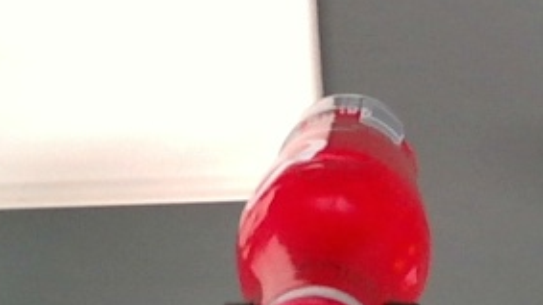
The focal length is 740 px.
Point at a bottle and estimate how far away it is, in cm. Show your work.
Position in the image: (332, 225)
Edge pixels: (240, 287), (418, 297)
Apparent size = √((418 - 240)² + (297 - 287)²) = 178 px
True size ≈ 4.6 cm
Distance from the camera = focal length · true size / apparent size = 740 · 4.6 / 178 = 19.1 cm
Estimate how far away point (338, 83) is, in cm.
55.2
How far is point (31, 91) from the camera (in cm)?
55.6
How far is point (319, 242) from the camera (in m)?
0.180
